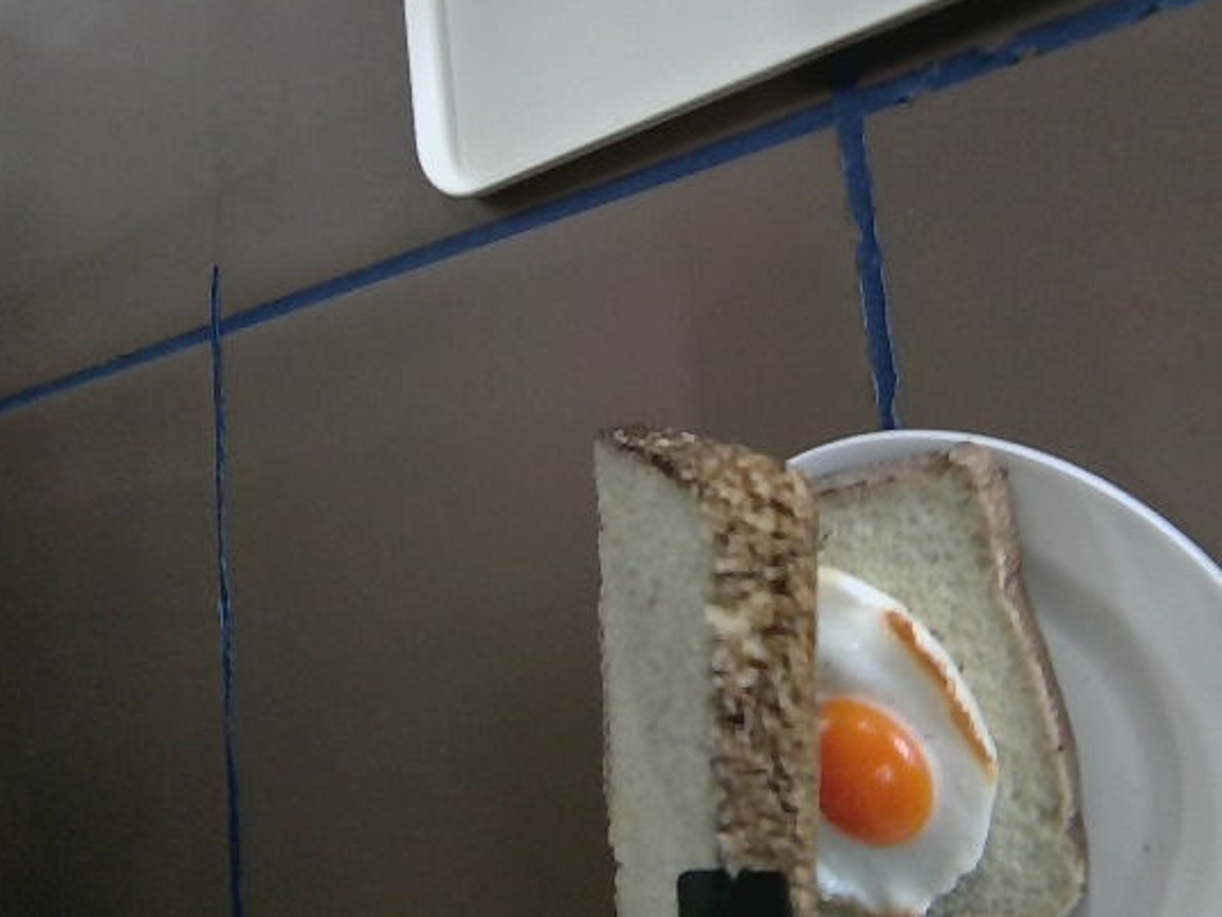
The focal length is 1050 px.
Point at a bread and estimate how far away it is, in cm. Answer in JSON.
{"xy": [708, 524], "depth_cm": 12.9}
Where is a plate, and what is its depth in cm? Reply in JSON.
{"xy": [1214, 790], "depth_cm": 26.8}
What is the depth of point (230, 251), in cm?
60.3
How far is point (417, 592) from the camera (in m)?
0.484
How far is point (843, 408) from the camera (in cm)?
35.8
